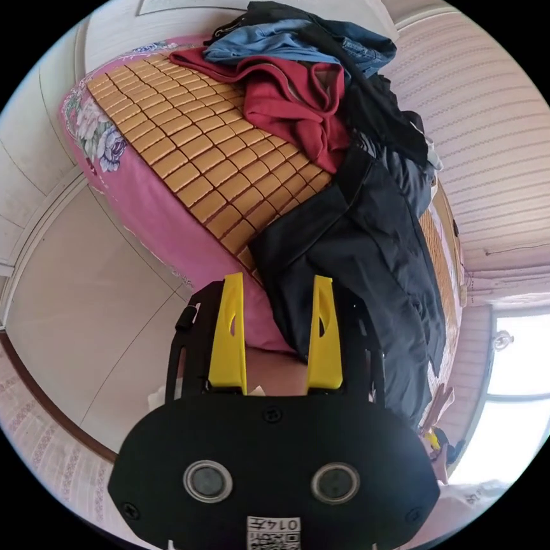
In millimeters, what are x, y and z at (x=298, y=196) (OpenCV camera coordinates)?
(36, -118, 252)

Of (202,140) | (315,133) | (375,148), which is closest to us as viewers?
(202,140)

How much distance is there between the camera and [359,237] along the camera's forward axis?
0.265 metres

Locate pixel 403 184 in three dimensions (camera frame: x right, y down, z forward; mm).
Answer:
(351, -246, 373)

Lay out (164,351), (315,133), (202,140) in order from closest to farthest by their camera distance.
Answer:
1. (202,140)
2. (315,133)
3. (164,351)

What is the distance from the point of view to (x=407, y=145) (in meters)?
0.281

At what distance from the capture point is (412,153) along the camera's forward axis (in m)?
0.289

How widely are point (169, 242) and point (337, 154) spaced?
1.115ft

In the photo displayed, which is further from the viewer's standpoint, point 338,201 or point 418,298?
point 418,298

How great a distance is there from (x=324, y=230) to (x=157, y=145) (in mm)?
249

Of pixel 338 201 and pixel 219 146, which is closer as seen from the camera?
pixel 219 146

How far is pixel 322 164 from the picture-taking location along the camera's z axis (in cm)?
26.9

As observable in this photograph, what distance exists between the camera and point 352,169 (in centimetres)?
29.1

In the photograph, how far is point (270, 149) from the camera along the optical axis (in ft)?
0.775

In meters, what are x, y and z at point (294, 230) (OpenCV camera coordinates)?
(0.024, -0.056, 0.219)

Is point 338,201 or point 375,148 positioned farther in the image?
point 375,148

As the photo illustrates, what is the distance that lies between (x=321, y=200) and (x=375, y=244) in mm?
127

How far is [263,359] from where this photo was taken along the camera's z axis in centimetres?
24.8

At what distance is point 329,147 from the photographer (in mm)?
281

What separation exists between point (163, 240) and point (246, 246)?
4.10 inches

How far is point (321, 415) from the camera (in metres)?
0.045

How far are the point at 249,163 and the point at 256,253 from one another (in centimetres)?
13.2

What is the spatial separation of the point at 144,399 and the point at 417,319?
3.246ft
